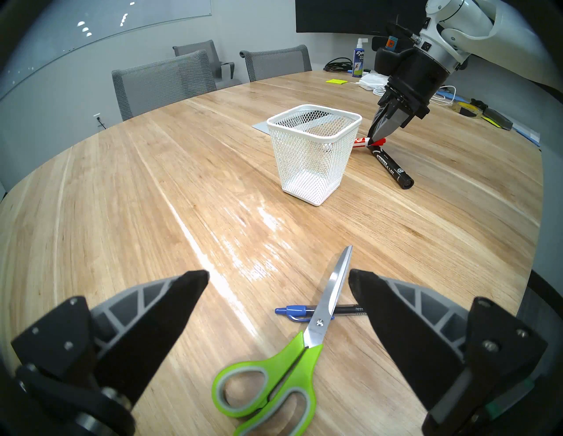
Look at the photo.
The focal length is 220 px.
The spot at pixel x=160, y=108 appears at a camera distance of 75.0 centimetres.
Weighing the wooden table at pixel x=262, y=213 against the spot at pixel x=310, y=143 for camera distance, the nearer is the spot at pixel x=310, y=143.
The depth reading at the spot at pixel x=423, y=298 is 7.4 centimetres.
